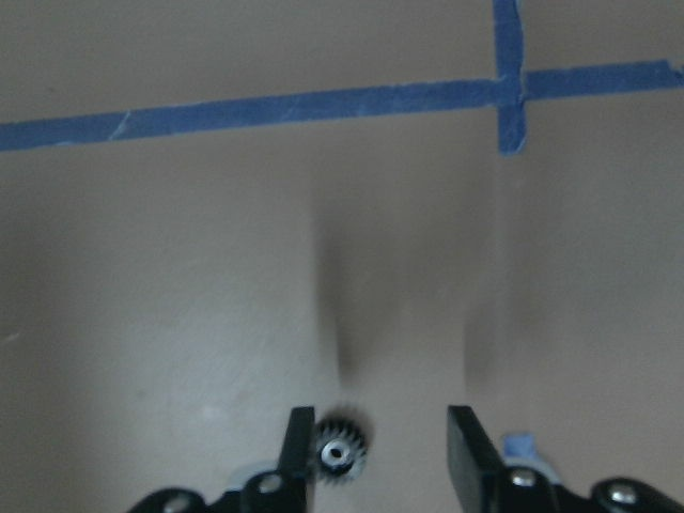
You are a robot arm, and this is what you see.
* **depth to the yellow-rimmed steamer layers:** Not in the image.
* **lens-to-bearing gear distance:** 18.5 cm.
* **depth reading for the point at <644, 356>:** 18.0 cm.
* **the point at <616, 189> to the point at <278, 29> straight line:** 13.2 cm.
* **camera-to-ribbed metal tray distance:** Can't see any ribbed metal tray.
